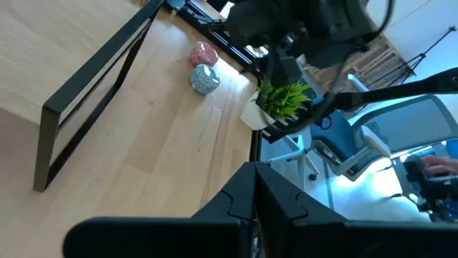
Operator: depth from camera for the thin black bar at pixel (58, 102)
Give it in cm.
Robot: 15.1 centimeters
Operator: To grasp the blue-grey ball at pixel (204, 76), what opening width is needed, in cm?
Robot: 6.2 centimeters
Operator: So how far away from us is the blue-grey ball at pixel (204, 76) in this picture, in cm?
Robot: 49.1 centimeters
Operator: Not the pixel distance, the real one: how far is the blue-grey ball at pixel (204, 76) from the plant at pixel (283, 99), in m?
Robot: 0.174 meters
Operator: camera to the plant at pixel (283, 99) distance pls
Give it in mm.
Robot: 481 millimeters
